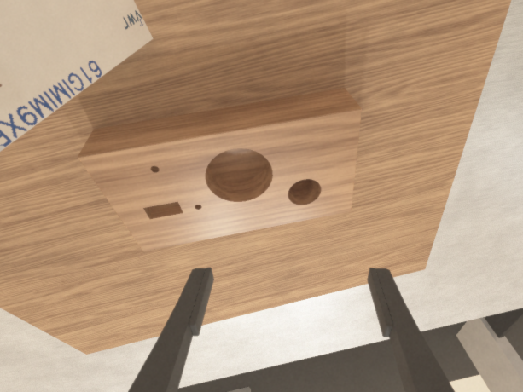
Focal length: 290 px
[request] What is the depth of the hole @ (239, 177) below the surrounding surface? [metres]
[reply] 0.025
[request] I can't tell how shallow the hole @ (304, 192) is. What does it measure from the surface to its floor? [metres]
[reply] 0.025
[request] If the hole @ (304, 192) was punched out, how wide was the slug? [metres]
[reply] 0.026
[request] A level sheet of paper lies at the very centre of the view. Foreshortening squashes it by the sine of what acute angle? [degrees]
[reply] 48
